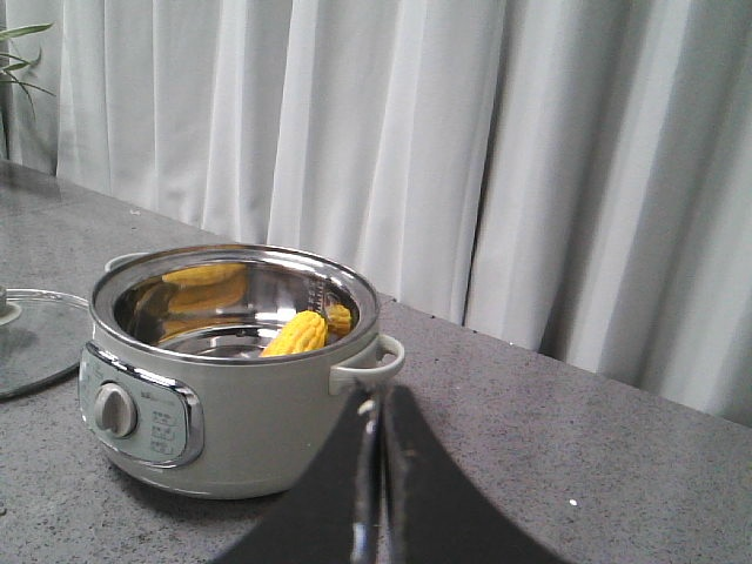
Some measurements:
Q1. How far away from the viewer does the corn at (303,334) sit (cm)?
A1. roughly 53.1 cm

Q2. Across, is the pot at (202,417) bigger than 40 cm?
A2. no

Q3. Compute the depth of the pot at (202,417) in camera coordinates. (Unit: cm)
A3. roughly 39.9 cm

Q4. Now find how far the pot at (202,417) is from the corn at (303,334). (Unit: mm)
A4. roughly 148 mm

